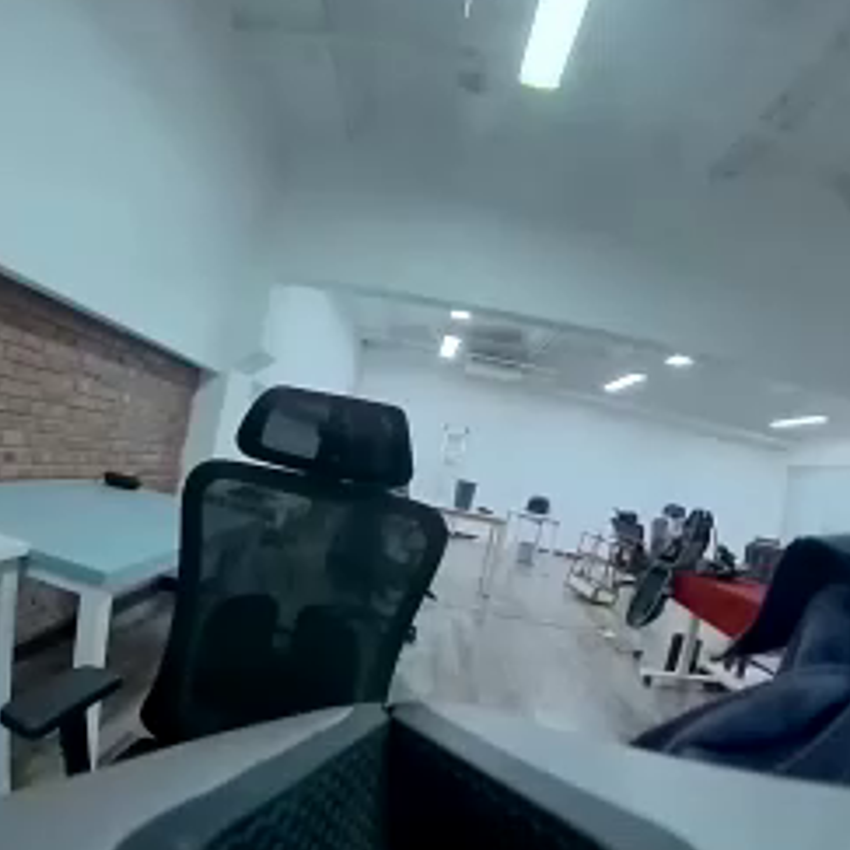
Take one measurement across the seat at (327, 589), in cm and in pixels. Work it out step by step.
Real size ≈ 44.4 cm
Endpoints: (180, 562), (418, 607)
Apparent size = √((418 - 180)² + (607 - 562)²) = 242 px
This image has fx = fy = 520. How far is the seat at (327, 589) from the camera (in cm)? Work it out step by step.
Depth = focal length × real size / apparent size = 520 × 44.4 / 242 = 95.4 cm
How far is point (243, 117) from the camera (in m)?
2.561
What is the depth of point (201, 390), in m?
3.121
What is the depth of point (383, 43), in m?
2.234
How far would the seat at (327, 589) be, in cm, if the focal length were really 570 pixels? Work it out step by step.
Depth = focal length × real size / apparent size = 570 × 44.4 / 242 = 104.6 cm
